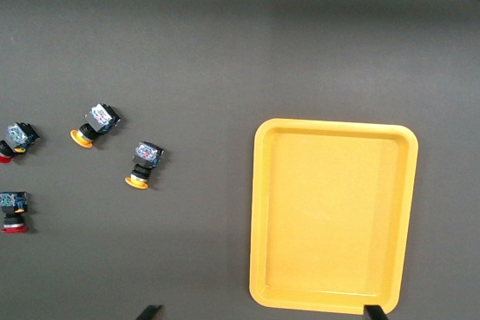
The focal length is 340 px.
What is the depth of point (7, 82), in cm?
59.9
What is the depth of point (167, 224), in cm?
62.6
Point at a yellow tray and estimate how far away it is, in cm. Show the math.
Pixel: (332, 182)
Endpoints: (326, 311), (337, 122)
Apparent size = sqrt((337 - 326)^2 + (311 - 122)^2) = 189 px
Physical size: about 33.1 cm
Depth = focal length * physical size / apparent size = 340 * 33.1 / 189 = 59.5 cm
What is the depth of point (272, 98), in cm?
56.7
